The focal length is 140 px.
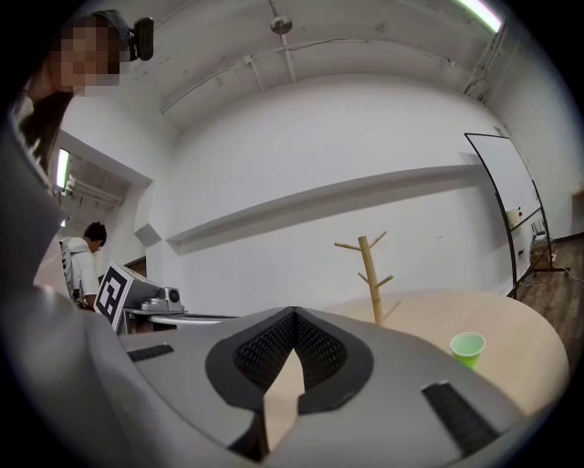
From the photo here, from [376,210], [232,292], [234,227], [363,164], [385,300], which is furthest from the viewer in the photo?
[234,227]

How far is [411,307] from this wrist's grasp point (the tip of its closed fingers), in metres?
0.681

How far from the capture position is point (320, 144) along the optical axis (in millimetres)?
887

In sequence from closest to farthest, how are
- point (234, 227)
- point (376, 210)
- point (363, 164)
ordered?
point (363, 164)
point (376, 210)
point (234, 227)

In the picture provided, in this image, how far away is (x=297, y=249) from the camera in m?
0.942

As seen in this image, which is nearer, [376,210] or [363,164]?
[363,164]

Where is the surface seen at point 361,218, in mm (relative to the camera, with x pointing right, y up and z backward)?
(477, 124, -889)

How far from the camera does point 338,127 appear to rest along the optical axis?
891 mm

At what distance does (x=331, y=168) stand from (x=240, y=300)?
114.6 centimetres

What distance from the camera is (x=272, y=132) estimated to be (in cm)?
100.2

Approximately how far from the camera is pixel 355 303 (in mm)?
744

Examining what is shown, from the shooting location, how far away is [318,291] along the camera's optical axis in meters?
0.861

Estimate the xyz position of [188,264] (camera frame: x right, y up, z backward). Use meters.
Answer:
(-1.005, -0.276, -1.123)

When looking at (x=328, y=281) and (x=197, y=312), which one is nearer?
(x=328, y=281)

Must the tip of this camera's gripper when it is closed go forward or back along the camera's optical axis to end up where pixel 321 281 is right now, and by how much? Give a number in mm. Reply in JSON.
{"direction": "forward", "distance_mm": 763}

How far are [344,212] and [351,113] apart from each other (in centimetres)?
89.9

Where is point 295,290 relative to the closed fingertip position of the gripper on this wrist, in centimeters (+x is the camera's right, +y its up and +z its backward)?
(2.3, -31.4, -78.7)

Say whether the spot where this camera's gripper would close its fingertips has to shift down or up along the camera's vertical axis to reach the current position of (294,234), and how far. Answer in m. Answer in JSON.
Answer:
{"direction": "up", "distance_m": 0.063}

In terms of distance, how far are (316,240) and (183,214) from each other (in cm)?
116.9

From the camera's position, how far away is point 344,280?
2.762 ft

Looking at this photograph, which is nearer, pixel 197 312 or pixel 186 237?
pixel 197 312

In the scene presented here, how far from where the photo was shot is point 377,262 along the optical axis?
2.677ft

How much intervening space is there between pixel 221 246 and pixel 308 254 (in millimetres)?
725

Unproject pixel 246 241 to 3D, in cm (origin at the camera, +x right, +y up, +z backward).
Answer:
(-35.6, -4.5, -103.0)

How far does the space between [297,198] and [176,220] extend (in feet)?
3.711

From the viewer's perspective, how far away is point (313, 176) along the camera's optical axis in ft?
2.772

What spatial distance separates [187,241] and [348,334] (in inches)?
60.68
